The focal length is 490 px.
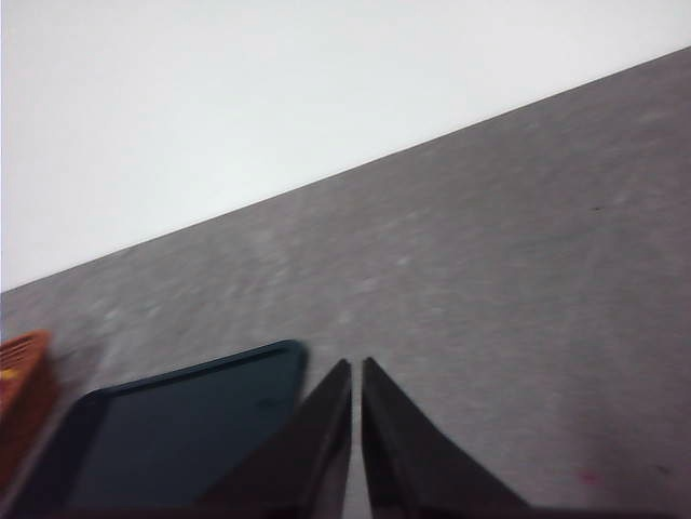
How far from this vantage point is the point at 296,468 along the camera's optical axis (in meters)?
0.07

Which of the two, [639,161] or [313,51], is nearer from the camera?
[639,161]

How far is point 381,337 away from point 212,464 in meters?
0.17

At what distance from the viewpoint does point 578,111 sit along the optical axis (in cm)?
62.2

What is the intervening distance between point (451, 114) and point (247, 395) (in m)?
0.49

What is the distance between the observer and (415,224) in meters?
0.55

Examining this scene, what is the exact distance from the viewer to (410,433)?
3.33 inches

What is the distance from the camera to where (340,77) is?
68.2 cm

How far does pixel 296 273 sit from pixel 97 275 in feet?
1.36

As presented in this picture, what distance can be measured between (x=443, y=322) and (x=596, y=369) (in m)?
0.12

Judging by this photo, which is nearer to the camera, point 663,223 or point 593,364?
point 593,364

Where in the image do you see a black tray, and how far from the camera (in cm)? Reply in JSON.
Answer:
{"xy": [174, 434], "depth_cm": 41.9}

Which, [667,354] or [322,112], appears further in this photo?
[322,112]

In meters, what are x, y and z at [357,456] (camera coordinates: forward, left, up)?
(0.338, -0.003, -0.138)

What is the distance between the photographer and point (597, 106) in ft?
2.01

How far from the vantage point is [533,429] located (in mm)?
306

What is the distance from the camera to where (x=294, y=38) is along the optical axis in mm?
659

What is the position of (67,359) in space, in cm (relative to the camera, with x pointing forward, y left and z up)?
(60.3, 35.3, -12.5)
